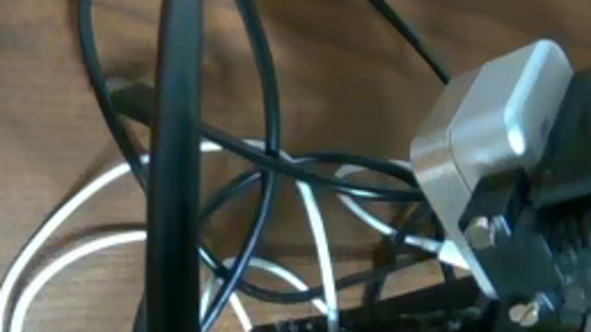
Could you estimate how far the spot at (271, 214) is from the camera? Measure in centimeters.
30.1 cm.

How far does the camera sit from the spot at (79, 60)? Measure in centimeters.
26.4 cm.

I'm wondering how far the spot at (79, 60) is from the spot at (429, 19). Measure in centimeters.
16.1 cm.

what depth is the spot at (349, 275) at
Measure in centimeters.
31.8 cm.

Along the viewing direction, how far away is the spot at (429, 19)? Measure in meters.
0.347 m.

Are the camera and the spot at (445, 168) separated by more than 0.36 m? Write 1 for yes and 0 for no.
0

